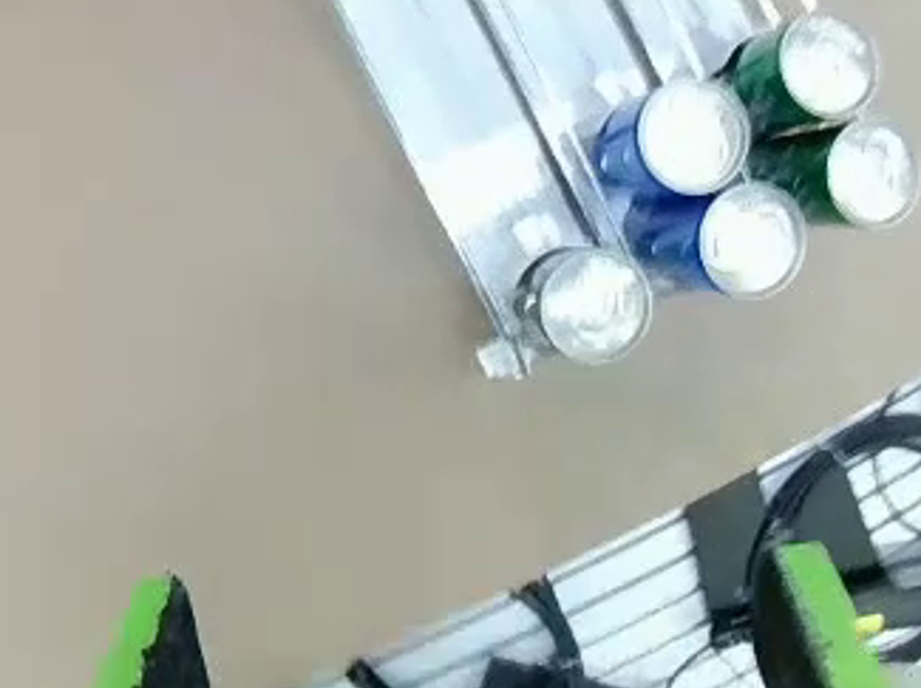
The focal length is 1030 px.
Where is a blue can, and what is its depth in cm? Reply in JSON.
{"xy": [732, 242], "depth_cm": 44.1}
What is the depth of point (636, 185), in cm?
49.0
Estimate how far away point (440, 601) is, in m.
0.60
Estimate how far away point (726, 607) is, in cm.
75.1
